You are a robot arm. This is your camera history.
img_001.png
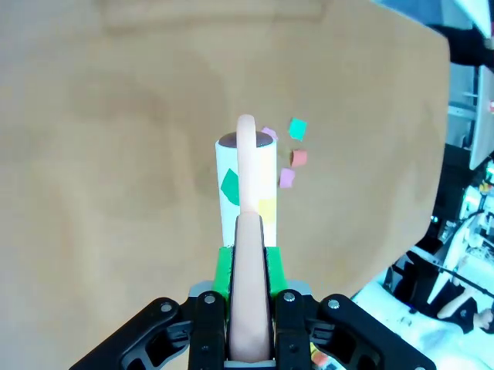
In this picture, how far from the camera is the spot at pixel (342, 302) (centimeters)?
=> 9.9
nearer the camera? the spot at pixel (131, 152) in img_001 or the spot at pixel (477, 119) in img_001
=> spot at pixel (131, 152) in img_001
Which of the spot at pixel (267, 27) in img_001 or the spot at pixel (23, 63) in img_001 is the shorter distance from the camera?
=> spot at pixel (23, 63) in img_001
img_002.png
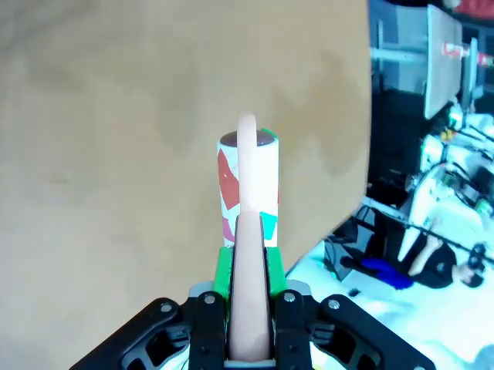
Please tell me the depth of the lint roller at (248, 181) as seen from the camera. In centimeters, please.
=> 15.2
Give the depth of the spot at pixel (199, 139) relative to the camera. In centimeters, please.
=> 33.1
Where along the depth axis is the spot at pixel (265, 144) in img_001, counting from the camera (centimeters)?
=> 17.0
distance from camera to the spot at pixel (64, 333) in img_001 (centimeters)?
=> 24.4
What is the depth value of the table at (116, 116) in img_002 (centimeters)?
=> 25.6
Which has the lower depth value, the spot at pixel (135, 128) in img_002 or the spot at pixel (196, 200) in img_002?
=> spot at pixel (135, 128) in img_002
